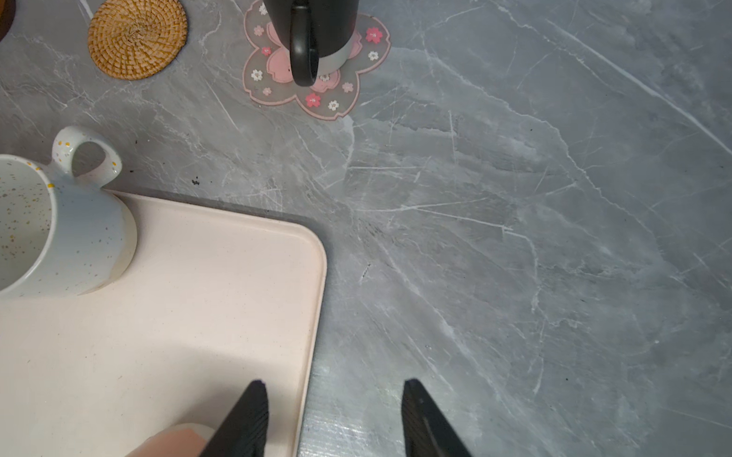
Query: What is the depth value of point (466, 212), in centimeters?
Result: It's about 29.8 centimeters away.
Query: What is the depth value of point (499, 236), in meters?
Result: I'd say 0.297 meters.
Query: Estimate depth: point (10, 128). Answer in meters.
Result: The camera is 0.284 meters from point (10, 128).
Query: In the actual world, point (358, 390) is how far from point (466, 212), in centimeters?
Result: Straight line: 17.3 centimeters.
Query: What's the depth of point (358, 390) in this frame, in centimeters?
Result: Looks like 26.9 centimeters.
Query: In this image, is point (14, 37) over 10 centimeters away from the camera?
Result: yes
